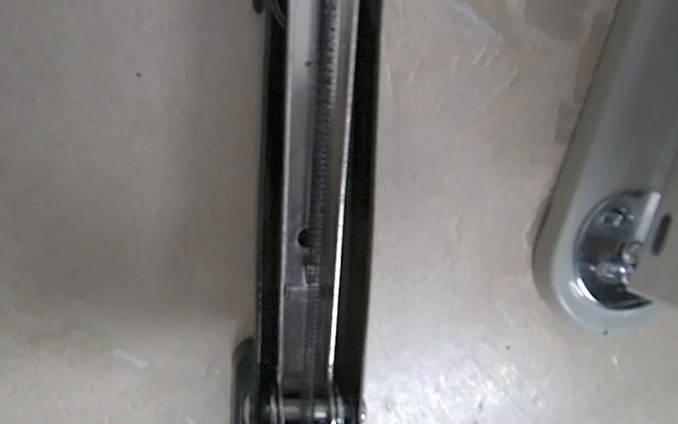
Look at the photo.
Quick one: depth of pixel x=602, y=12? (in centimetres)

About 12.9 centimetres.

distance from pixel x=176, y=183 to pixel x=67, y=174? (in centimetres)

About 2.5 centimetres.

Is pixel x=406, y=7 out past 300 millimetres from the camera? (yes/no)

No.

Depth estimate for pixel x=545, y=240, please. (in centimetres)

About 13.4 centimetres.

